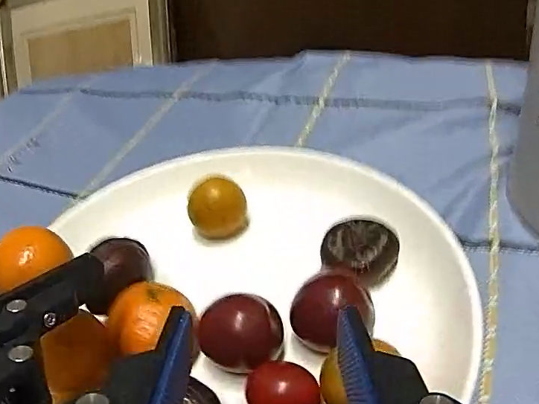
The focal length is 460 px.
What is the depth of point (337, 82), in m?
0.443
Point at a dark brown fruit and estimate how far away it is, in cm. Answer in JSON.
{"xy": [360, 245], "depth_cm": 23.7}
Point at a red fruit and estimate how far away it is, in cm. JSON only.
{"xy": [327, 292], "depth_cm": 19.8}
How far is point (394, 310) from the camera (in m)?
0.226
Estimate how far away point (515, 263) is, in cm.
24.6
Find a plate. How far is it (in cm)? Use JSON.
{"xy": [298, 191], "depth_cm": 29.5}
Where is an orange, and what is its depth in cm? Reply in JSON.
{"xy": [25, 252], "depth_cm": 15.9}
